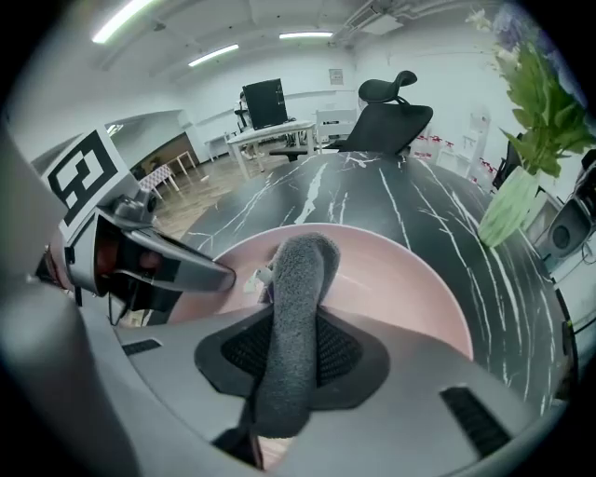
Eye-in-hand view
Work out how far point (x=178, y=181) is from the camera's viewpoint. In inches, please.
143.8 inches.

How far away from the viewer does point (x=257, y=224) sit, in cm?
21.9 centimeters.

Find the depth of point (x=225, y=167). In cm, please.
331.8 centimeters.

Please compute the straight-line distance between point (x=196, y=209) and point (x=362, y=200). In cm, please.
257.8 centimeters.

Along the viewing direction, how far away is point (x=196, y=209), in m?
2.025 meters.

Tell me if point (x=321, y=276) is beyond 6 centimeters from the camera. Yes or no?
Yes.

